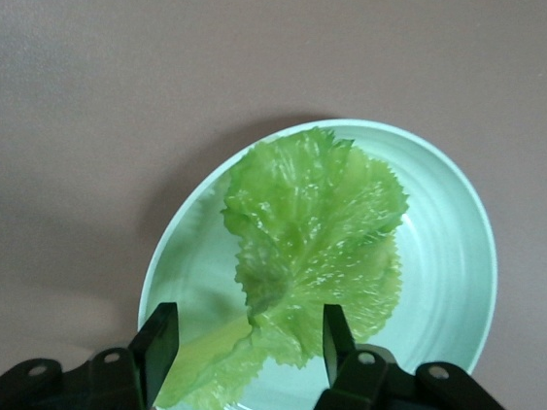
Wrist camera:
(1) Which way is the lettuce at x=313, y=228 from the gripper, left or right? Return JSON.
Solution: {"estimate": "right"}
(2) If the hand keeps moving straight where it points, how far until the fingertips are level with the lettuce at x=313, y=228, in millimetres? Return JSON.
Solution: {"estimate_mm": 29}
